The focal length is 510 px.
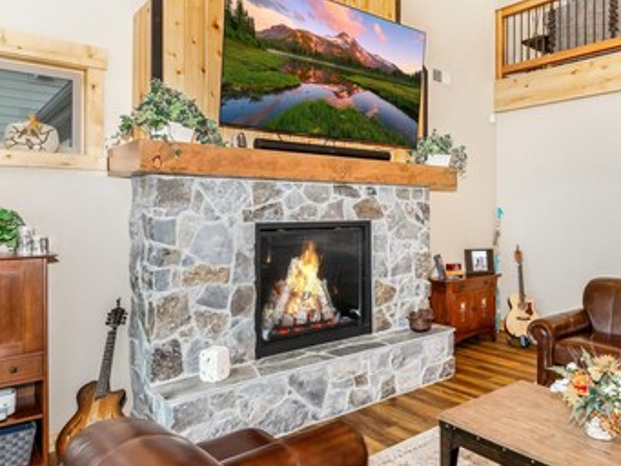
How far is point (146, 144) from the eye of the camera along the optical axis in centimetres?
307

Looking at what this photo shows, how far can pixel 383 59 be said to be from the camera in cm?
416

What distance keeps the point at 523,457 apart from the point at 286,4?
10.4ft

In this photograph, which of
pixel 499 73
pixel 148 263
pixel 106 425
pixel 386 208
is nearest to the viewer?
pixel 106 425

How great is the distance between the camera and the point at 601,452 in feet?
6.03

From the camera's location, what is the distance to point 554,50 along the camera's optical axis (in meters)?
5.62

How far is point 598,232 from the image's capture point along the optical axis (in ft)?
16.4

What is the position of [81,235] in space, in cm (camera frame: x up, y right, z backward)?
(-3, -139, -355)

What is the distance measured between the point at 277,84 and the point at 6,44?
1523 mm

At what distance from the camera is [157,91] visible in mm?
3195

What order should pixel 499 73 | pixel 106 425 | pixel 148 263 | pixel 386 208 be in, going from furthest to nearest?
pixel 499 73, pixel 386 208, pixel 148 263, pixel 106 425

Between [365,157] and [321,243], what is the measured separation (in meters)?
0.76

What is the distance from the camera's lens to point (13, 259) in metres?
2.83

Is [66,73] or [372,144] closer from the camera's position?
[66,73]

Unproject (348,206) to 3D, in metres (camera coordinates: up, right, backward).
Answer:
(0.20, 0.33, -4.10)

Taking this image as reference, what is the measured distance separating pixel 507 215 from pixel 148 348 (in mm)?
4349

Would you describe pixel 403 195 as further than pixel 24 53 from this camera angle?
Yes

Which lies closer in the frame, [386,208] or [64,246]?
[64,246]

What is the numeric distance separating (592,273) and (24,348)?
494cm

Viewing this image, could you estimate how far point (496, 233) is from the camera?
598 centimetres

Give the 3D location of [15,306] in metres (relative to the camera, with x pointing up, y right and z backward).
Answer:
(-0.38, -1.43, -2.86)

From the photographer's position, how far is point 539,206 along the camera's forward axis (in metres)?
5.56

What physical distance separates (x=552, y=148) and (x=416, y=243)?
7.48ft
